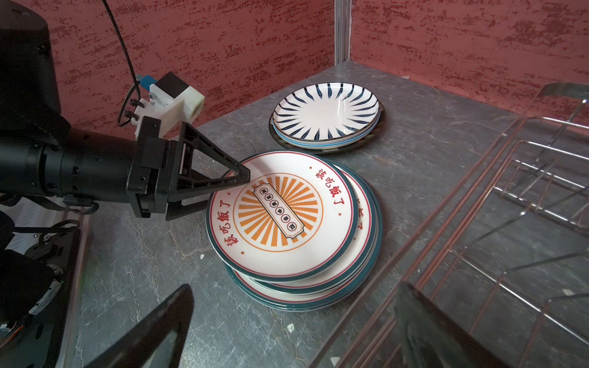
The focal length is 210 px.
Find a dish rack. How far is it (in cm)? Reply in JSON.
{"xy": [494, 256], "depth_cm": 22.2}
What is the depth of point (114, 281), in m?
0.27
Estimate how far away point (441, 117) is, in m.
0.39
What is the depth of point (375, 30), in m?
0.56
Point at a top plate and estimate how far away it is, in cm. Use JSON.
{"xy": [326, 111], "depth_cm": 41.4}
